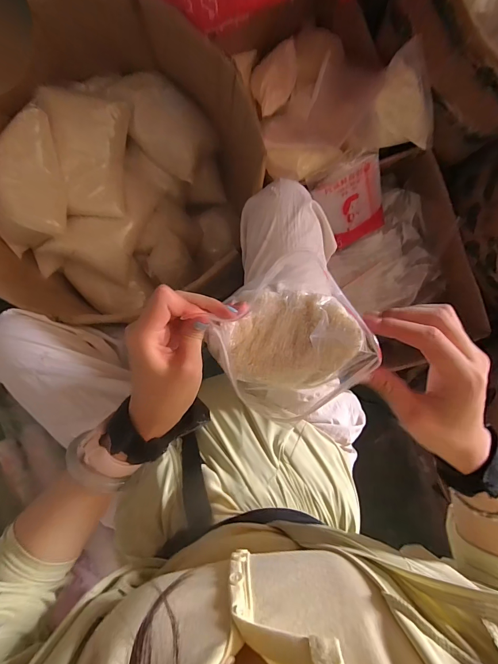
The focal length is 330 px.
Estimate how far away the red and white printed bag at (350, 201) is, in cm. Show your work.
Endpoints: (311, 195), (379, 161)
Real size ≈ 17.6 cm
Size in the image = sqrt((379 - 311)^2 + (195 - 161)^2) = 76 px
Depth = focal length * real size / size in the image = 330 * 17.6 / 76 = 76.4 cm
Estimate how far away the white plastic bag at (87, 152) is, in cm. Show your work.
Endpoints: (80, 93), (80, 215)
Real size ≈ 27.6 cm
Size in the image = 215 - 93 = 122 px
Depth = focal length * real size / size in the image = 330 * 27.6 / 122 = 74.7 cm
